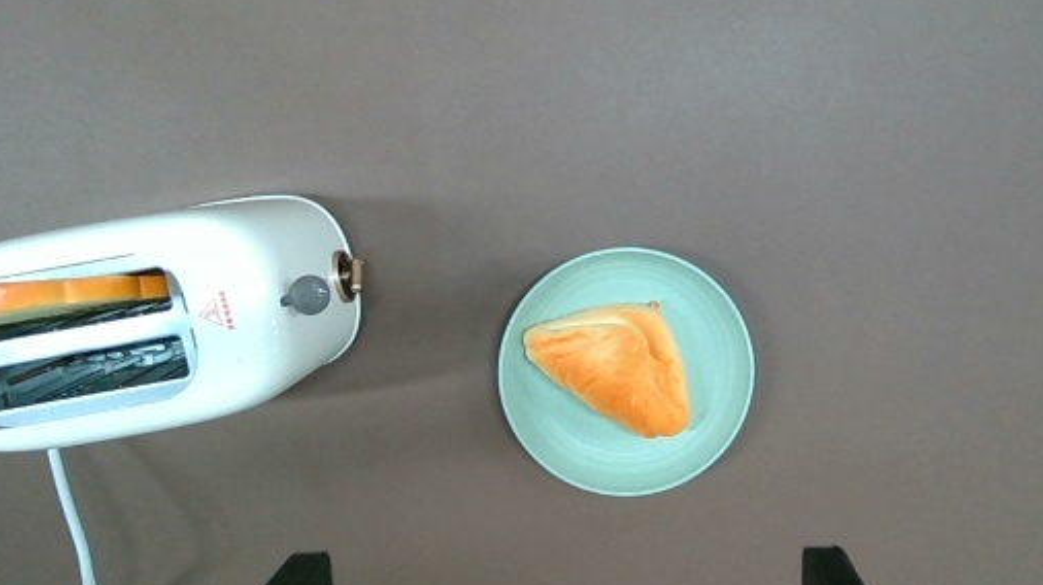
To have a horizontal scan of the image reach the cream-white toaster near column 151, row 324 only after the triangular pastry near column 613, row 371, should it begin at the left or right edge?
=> right
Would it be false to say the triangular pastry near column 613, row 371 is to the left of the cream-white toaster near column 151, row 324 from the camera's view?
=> yes
